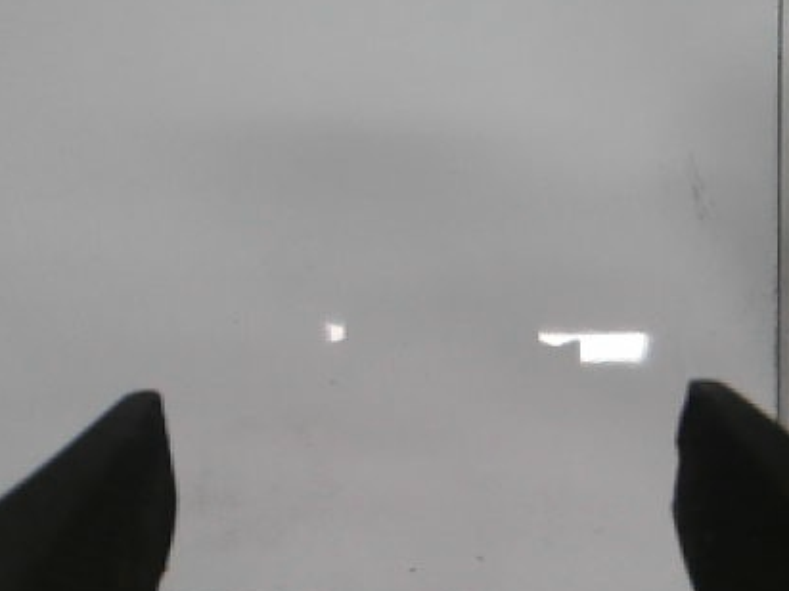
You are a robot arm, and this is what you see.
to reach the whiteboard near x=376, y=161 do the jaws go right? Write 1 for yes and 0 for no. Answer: 0
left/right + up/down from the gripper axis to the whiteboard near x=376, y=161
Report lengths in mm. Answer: Move 17 mm to the left and 28 mm down.
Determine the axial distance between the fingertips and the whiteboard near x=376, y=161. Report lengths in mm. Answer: 204 mm more.
